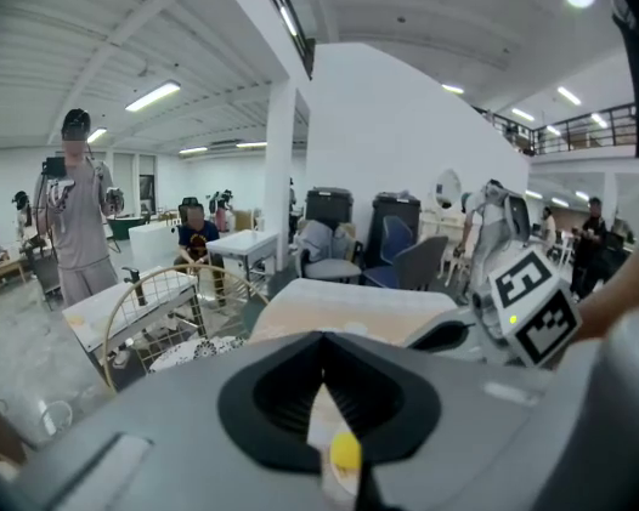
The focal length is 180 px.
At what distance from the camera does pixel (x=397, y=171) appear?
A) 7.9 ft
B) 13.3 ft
A) 7.9 ft
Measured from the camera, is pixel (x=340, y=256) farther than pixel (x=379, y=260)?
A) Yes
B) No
B) No
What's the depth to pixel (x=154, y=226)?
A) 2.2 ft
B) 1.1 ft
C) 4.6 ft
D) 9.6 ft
D) 9.6 ft
